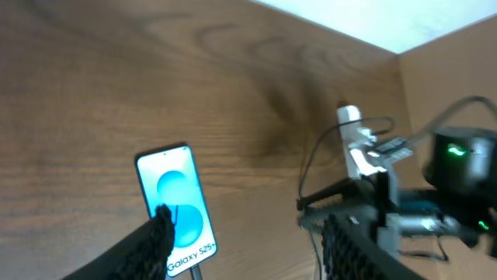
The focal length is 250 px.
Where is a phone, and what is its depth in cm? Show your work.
Location: (166, 169)
Edges: (160, 147), (192, 266)
Size in the image = √((192 - 160)² + (266 - 147)²) = 123 px
Real size ≈ 16.2 cm
Distance = focal length · real size / size in the image = 250 · 16.2 / 123 = 32.9 cm
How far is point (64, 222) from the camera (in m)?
0.262
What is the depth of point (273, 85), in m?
0.484
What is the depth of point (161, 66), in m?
0.352
